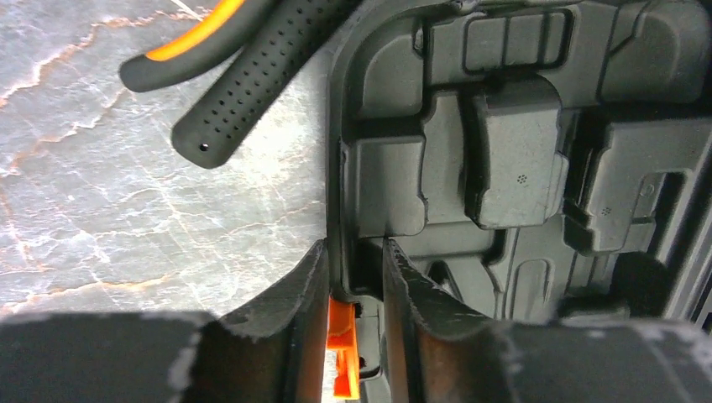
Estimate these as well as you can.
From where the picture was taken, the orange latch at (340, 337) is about 13.8 cm away.
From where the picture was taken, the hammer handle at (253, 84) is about 12.5 cm away.
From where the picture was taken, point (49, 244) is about 16.4 cm away.
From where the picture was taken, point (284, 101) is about 14.0 cm away.
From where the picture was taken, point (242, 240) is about 16.7 cm away.
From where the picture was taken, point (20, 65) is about 13.1 cm away.
